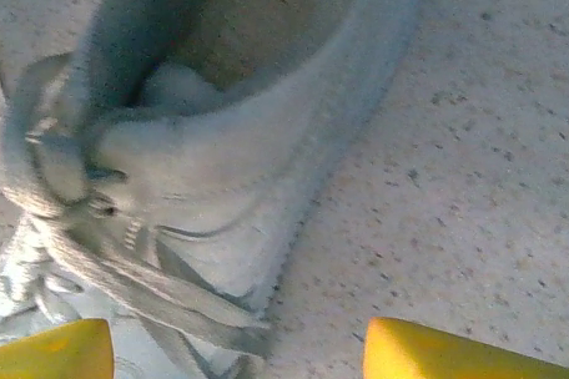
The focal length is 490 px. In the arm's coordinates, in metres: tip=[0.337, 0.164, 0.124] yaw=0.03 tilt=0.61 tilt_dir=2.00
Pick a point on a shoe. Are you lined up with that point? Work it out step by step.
Shoe: pixel (171, 147)
Where the gripper would land if lowered vertically: (308, 270)
Gap right in the image ≈ -0.020 m
Gap up in the image ≈ 0.041 m
Image right, in the arm's axes = (cos(yaw), sin(yaw)) = (cos(0.03), sin(0.03)) = (1.000, 0.030)
Image up, in the arm's axes = (-sin(yaw), cos(yaw)) = (-0.030, 1.000)
Move = gap right * image right + gap up * image up = -0.020 * (1.000, 0.030) + 0.041 * (-0.030, 1.000) = (-0.021, 0.040) m
New position = tip + move = (0.337, 0.164) + (-0.021, 0.040) = (0.316, 0.204) m
Distance to move = sqrt((-0.021)^2 + 0.040^2) = 0.045 m
Lined up (within 0.02 m)? 0.045 >= 0.02, so no
